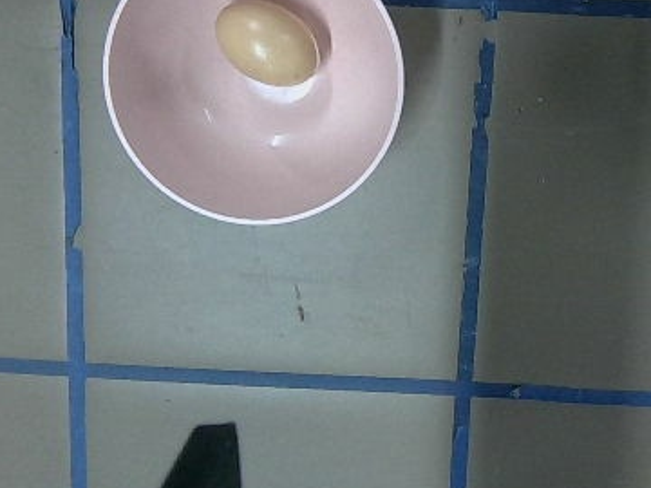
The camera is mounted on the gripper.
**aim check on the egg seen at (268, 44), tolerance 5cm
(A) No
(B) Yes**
A

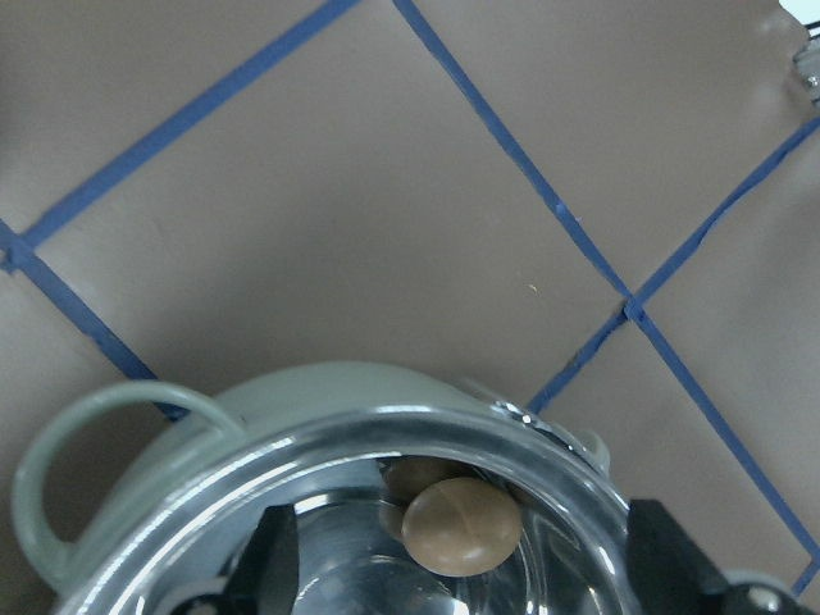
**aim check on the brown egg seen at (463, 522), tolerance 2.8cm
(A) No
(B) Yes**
A

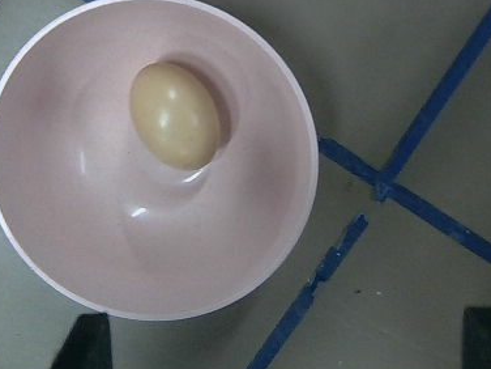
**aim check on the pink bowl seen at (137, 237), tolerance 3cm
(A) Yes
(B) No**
B

